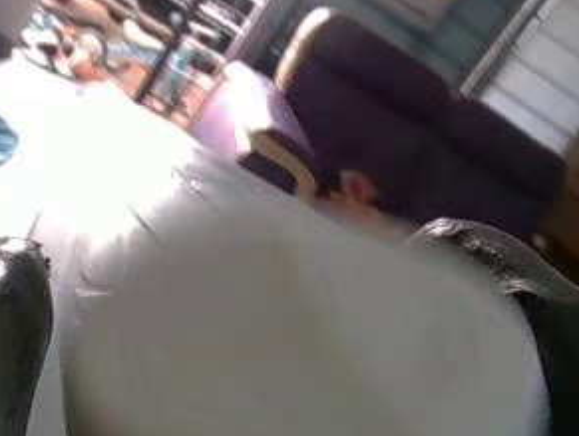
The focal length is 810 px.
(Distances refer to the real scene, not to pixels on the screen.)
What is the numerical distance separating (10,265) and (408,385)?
0.037 metres

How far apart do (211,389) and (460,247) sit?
0.102ft

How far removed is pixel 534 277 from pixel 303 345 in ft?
0.079

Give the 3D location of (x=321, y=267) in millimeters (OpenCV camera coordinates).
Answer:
(3, 4, 72)

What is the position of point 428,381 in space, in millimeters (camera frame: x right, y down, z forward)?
(11, 13, 67)

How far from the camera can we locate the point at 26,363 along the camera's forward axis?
0.073 m

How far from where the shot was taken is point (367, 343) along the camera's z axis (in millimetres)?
68

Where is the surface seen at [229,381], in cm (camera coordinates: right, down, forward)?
(-0.5, 1.3, 6.5)

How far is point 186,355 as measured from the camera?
0.222 ft

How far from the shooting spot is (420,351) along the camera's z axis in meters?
0.069

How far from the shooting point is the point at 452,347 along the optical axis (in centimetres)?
6.9

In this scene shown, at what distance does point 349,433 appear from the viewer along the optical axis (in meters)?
0.062

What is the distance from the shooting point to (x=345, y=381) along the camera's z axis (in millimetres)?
65

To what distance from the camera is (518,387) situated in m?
0.069

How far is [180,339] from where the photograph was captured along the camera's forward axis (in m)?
0.069
